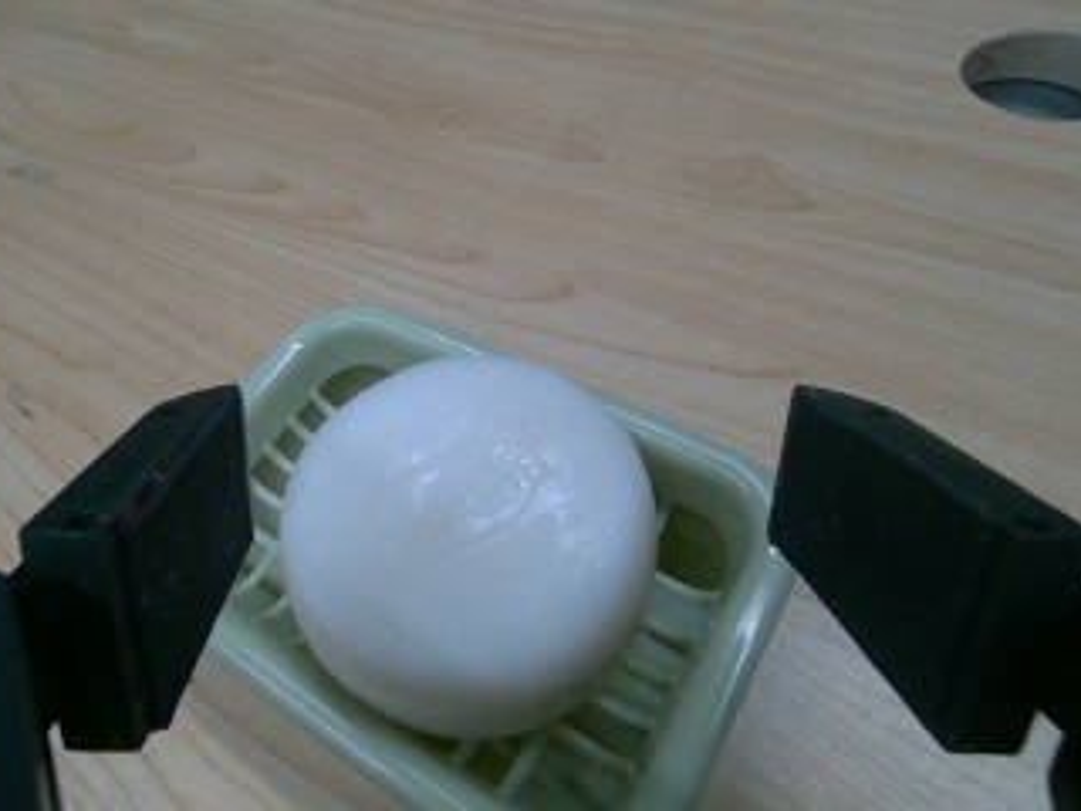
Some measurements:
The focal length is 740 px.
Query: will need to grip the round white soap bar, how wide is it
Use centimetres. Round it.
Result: 6 cm
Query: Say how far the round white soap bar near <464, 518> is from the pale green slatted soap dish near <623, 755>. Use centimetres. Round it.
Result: 5 cm
